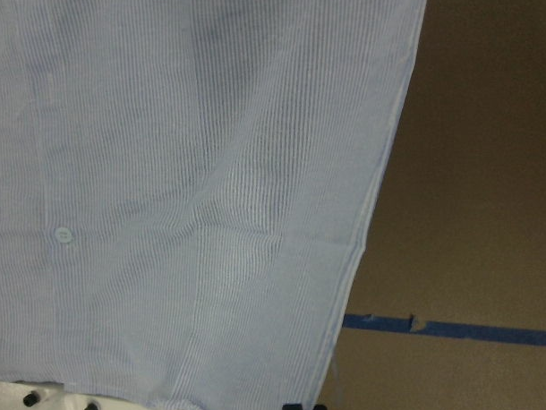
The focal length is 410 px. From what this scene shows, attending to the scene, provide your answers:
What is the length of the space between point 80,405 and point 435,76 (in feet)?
1.023

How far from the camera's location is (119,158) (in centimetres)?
25.6

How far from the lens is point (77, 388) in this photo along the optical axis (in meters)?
0.283

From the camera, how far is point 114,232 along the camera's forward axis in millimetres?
267

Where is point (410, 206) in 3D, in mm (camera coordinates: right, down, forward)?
(83, 1, 250)

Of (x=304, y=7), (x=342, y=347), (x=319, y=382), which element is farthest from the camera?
(x=342, y=347)

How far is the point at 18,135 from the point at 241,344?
0.199 m

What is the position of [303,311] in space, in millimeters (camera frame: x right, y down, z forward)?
(16, 54, 212)

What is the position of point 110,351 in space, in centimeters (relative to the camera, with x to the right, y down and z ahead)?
(-10.9, 9.8, 27.7)

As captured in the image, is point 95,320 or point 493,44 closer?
point 493,44

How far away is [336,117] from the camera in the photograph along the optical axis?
0.227m

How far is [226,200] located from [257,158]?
0.032m

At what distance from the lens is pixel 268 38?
0.220 m

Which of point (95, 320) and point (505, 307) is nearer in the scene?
point (505, 307)

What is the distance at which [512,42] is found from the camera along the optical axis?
0.220 metres

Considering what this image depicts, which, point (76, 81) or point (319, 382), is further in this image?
point (76, 81)

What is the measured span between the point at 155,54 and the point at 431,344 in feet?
0.797

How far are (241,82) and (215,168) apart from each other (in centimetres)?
5.2

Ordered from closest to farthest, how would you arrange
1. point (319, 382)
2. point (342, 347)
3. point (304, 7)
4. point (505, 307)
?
point (319, 382) < point (304, 7) < point (505, 307) < point (342, 347)

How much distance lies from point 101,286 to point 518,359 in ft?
0.870

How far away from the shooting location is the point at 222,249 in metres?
0.251

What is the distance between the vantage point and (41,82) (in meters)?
0.258

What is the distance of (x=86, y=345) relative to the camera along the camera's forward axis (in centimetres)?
28.1
